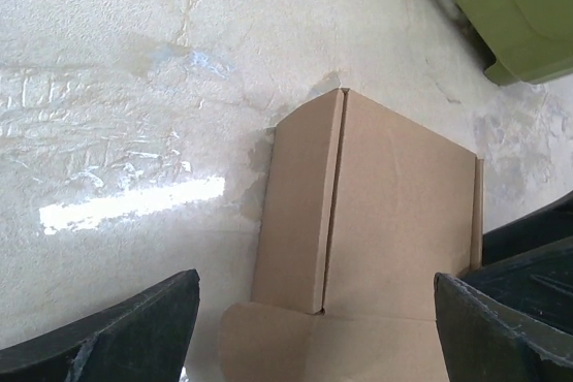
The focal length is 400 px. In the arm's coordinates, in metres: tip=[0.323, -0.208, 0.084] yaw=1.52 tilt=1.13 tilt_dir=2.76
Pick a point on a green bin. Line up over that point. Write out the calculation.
Green bin: pixel (551, 21)
Where the gripper would land: (237, 283)
Offset right in the picture ≈ 0.198 m
Offset up in the picture ≈ 0.192 m
Picture right, in the arm's axes = (cos(yaw), sin(yaw)) = (cos(1.52), sin(1.52)) = (0.051, 0.999)
Picture up, in the arm's axes = (-sin(yaw), cos(yaw)) = (-0.999, 0.051)
Move = offset right × picture right + offset up × picture up = 0.198 × (0.051, 0.999) + 0.192 × (-0.999, 0.051) = (-0.182, 0.208) m
New position = tip + move = (0.323, -0.208) + (-0.182, 0.208) = (0.141, 0.000) m
Length of the move = √((-0.182)² + 0.208²) = 0.276 m
Lined up before the move (within 0.02 m)? 0.276 ≥ 0.02, so no
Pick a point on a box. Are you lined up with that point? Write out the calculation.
Box: pixel (333, 367)
Where the gripper would land: (237, 283)
Offset right in the picture ≈ 0.020 m
Offset up in the picture ≈ -0.034 m
Picture right, in the arm's axes = (cos(yaw), sin(yaw)) = (cos(1.52), sin(1.52)) = (0.051, 0.999)
Picture up, in the arm's axes = (-sin(yaw), cos(yaw)) = (-0.999, 0.051)
Move = offset right × picture right + offset up × picture up = 0.020 × (0.051, 0.999) + (-0.034) × (-0.999, 0.051) = (0.035, 0.018) m
New position = tip + move = (0.323, -0.208) + (0.035, 0.018) = (0.358, -0.190) m
Length of the move = √(0.035² + 0.018²) = 0.039 m
Lined up (within 0.02 m)? 0.039 ≥ 0.02, so no
